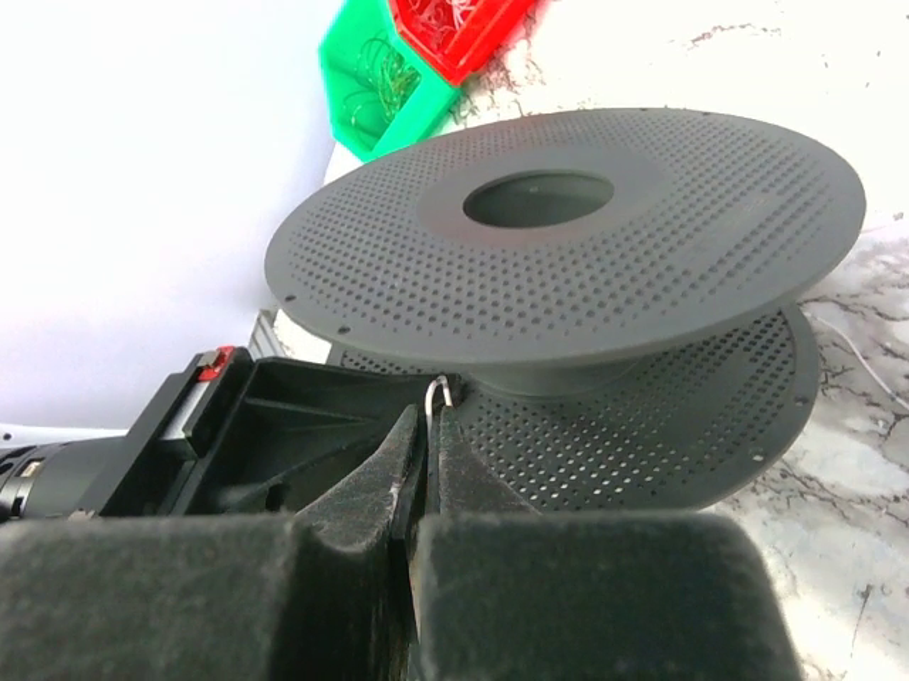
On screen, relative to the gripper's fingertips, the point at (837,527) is lower.
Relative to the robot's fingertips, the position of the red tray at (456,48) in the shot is higher.
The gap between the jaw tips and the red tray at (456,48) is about 419 millimeters.
